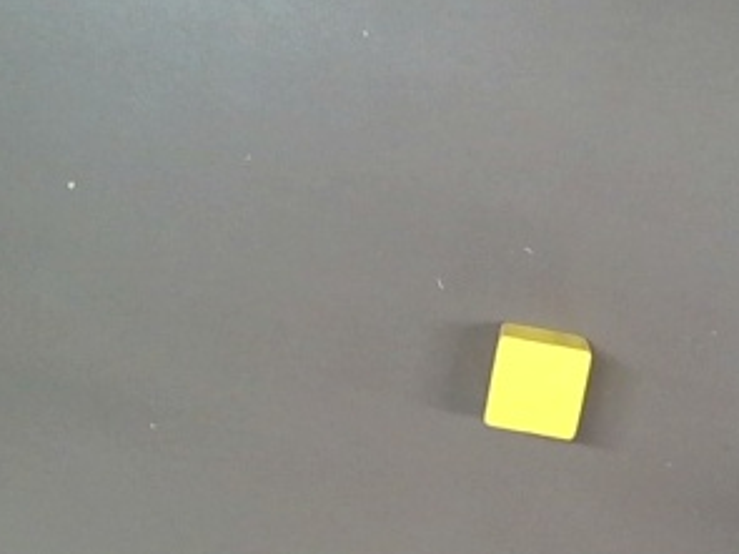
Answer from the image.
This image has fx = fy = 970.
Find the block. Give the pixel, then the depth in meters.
(539, 384), 0.507 meters
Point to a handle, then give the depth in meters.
Handle not found.
